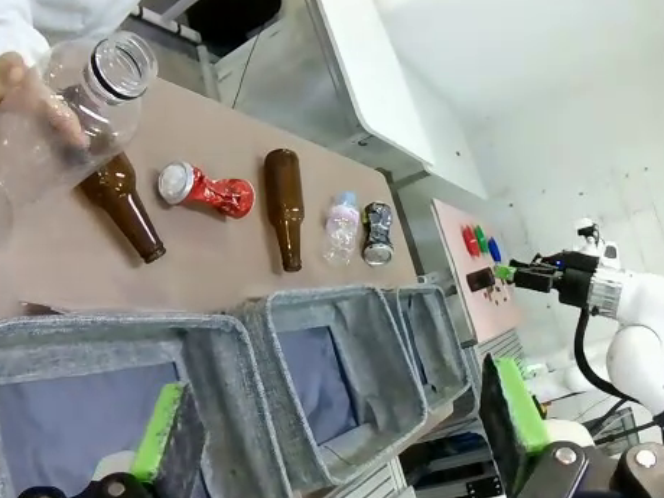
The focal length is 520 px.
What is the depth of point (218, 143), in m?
0.73
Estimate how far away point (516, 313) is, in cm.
258.4
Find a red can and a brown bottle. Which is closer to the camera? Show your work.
Red can: pixel (182, 182), depth ≈ 56.9 cm
Brown bottle: pixel (282, 165), depth ≈ 77.2 cm
Compare the depths: 56.9 < 77.2
Closer: red can
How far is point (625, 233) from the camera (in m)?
3.03
